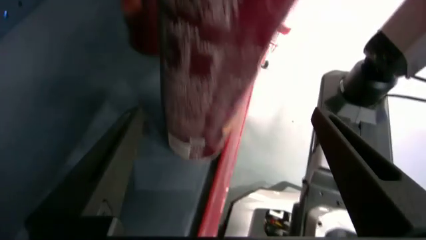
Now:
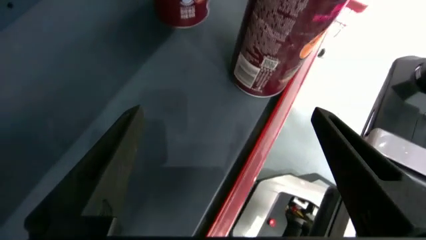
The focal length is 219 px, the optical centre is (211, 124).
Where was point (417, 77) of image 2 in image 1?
[342, 90]
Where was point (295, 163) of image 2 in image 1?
[264, 173]
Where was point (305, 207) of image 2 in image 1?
[281, 217]
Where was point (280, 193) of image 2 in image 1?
[255, 210]
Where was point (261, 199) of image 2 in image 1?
[239, 220]
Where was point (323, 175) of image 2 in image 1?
[291, 181]
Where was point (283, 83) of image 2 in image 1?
[219, 147]
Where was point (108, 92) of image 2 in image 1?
[32, 197]
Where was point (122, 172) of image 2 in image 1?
on the gripper
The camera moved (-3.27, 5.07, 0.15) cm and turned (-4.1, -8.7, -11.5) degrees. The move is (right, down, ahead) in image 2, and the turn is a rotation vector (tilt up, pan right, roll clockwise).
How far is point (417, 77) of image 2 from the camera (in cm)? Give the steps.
Same point in image 1: (342, 90)
Lens distortion: small
With the camera's turn undone = (342, 90) rotated by (4.1, 8.7, 11.5) degrees = (400, 103)
Parallax in y = 103 - 77 = 26 px
Pixels from centre = 103 - 124 = -21 px
Depth = (focal length * move down - pixels from centre * move ahead) / parallax = (219 * 5.07 - (-21) * 0.15) / 26 = (1110.33 - (-3.15)) / 26 = 1113.48 / 26 = 42.8 cm
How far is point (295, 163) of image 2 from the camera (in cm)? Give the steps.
Same point in image 1: (264, 173)
Lens distortion: small
With the camera's turn undone = (264, 173) rotated by (4.1, 8.7, 11.5) degrees = (290, 172)
Parallax in y = 172 - 163 = 9 px, too small to triangulate
Depth by eye ~ 119.6 cm
